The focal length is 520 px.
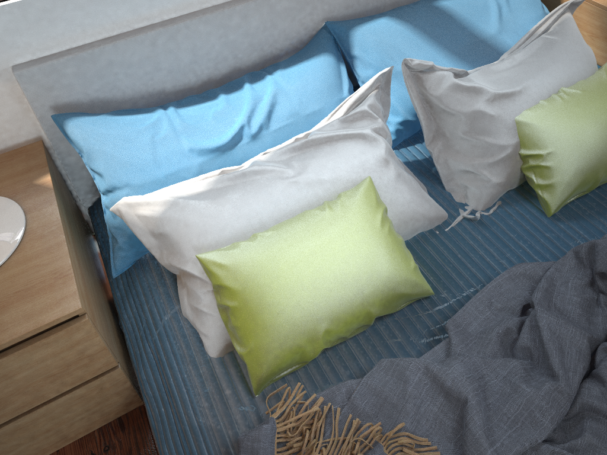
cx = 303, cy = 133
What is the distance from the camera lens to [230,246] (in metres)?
1.20

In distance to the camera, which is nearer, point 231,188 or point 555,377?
point 555,377

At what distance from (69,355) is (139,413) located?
391mm

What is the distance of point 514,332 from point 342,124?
2.10 ft

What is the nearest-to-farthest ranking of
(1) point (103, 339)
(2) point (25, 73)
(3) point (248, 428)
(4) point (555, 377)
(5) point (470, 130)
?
1. (4) point (555, 377)
2. (3) point (248, 428)
3. (1) point (103, 339)
4. (2) point (25, 73)
5. (5) point (470, 130)

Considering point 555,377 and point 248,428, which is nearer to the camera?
point 555,377

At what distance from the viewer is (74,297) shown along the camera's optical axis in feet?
3.53

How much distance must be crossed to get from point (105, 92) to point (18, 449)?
90cm

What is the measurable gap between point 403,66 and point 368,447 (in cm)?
90

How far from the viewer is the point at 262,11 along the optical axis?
1.56 meters

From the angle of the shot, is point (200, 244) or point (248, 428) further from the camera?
point (200, 244)

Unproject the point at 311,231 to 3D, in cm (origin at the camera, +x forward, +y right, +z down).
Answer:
(118, 2, 22)

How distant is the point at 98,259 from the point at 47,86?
1.90 feet

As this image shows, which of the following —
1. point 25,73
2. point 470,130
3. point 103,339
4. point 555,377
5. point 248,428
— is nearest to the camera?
point 555,377

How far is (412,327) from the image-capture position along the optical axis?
1.20 metres

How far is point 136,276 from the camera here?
4.55ft

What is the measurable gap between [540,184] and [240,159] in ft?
2.68

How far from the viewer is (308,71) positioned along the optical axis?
1557mm

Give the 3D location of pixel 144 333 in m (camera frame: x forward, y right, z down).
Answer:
(1.29, -0.40, 0.50)

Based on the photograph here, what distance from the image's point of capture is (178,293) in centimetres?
128

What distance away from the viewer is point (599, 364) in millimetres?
980

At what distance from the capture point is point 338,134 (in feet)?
4.45

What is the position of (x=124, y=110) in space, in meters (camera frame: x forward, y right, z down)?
(1.44, -0.50, -0.06)
